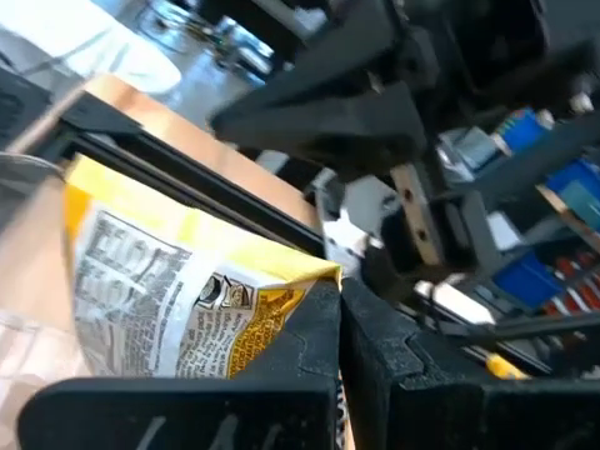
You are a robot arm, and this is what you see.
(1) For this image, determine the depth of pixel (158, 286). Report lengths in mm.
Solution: About 120 millimetres.
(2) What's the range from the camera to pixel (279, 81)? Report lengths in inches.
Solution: About 6.2 inches.
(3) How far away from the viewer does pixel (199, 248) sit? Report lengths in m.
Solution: About 0.123 metres.
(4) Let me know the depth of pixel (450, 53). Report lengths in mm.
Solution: About 172 millimetres.
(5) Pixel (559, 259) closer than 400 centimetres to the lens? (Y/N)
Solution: Y.
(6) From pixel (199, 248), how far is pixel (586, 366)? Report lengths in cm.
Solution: About 68.2 centimetres.
